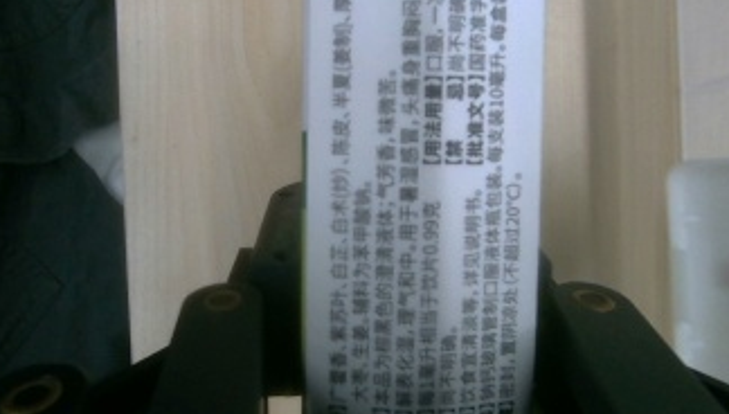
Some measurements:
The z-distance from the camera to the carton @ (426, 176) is 63 millimetres.
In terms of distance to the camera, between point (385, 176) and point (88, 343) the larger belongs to point (88, 343).
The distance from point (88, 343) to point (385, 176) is 270 millimetres.
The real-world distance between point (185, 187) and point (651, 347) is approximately 161 millimetres.
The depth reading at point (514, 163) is 66 millimetres.
